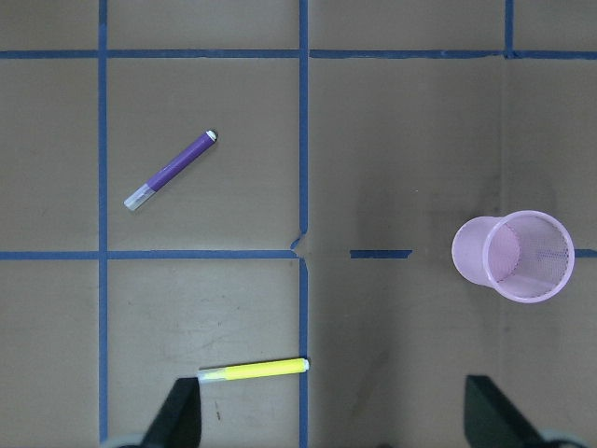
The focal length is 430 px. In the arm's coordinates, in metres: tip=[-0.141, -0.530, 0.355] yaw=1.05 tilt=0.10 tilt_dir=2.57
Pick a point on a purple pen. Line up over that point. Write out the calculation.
Purple pen: pixel (206, 139)
Spot straight below the gripper: (310, 272)
Gap right in the picture: about -0.120 m
Gap up in the picture: about 0.159 m
Picture right, in the arm's axes = (cos(yaw), sin(yaw)) = (cos(1.05), sin(1.05)) = (0.498, 0.867)
Picture up, in the arm's axes = (-sin(yaw), cos(yaw)) = (-0.867, 0.498)
Move = gap right * picture right + gap up * picture up = -0.120 * (0.498, 0.867) + 0.159 * (-0.867, 0.498) = (-0.198, -0.025) m
Target = tip + move = (-0.141, -0.530) + (-0.198, -0.025) = (-0.339, -0.555) m
Length of the move = sqrt((-0.198)^2 + (-0.025)^2) = 0.200 m
Lined up before the move (within 0.02 m)? 0.200 >= 0.02, so no
